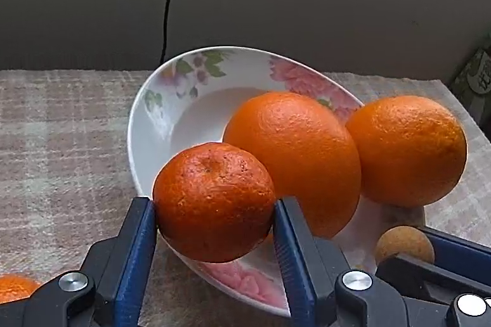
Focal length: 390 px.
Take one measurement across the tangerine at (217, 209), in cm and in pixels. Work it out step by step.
Real span ≈ 3.9 cm
Edges: (196, 145), (233, 259)
Span in the image = √((233 - 196)² + (259 - 145)²) = 120 px
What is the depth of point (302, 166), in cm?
15.8
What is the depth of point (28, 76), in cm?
22.4
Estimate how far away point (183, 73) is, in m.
0.23
